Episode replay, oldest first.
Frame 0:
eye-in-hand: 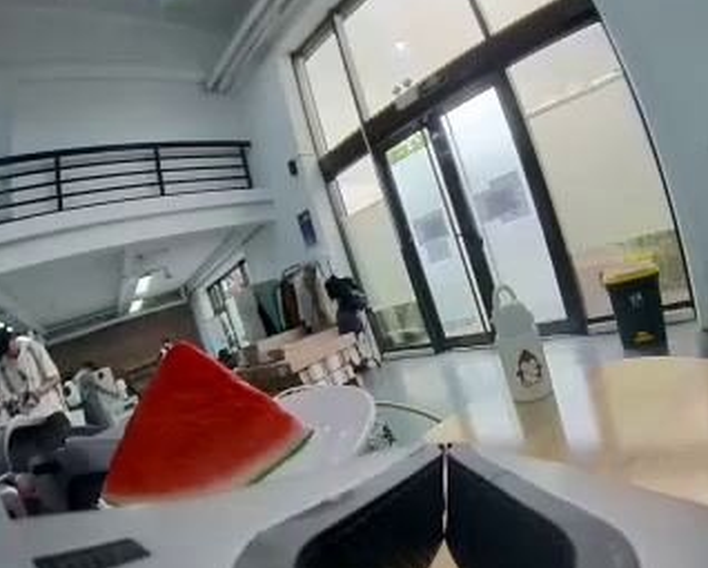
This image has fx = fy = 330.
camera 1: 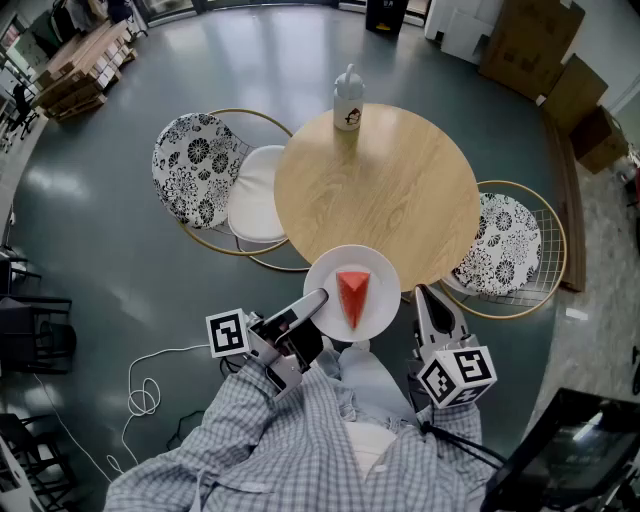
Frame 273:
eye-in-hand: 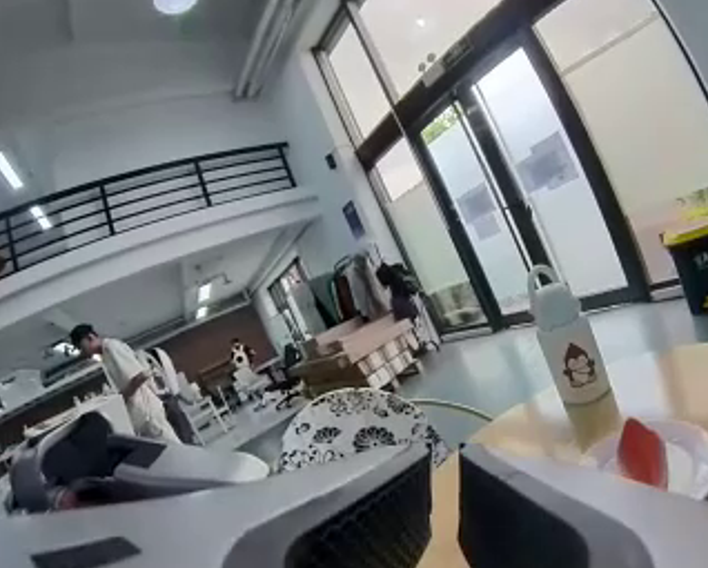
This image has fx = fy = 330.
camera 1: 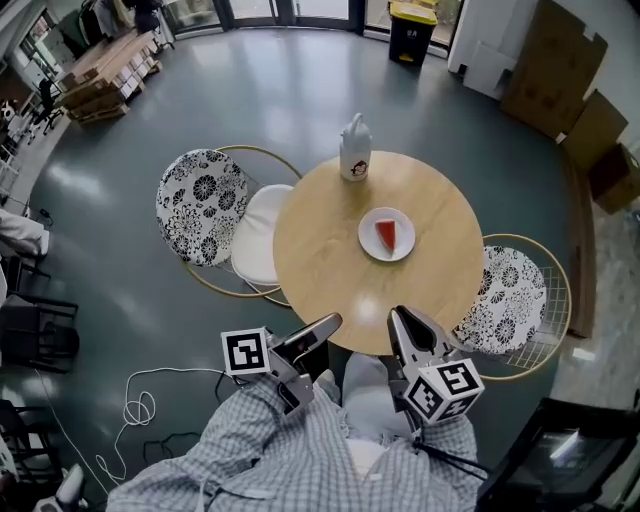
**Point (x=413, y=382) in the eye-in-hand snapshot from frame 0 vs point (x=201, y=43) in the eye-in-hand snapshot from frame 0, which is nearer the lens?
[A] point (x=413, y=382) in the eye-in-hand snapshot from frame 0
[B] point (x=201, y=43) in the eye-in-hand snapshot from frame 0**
A

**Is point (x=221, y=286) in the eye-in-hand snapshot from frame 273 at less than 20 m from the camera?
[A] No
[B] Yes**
B

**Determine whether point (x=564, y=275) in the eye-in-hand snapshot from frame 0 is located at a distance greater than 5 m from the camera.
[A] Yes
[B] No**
B

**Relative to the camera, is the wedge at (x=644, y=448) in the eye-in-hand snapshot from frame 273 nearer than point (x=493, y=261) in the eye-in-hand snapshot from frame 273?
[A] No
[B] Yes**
B

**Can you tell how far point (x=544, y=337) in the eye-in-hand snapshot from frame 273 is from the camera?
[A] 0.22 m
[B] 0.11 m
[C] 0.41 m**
C

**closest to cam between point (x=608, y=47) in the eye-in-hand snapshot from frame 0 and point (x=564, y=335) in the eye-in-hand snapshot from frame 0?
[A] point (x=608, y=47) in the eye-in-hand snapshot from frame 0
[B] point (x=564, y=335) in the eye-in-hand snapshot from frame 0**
A

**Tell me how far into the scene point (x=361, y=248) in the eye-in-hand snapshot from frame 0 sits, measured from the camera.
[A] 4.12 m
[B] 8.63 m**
A

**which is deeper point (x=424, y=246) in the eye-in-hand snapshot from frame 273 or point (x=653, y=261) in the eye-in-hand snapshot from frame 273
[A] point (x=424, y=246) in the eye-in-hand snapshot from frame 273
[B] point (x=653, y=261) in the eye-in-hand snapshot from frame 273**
A

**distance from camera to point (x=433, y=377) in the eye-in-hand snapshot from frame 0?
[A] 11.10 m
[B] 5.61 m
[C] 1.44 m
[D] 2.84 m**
D

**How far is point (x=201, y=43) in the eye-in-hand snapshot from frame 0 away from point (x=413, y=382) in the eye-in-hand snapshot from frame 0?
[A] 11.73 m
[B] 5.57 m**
B

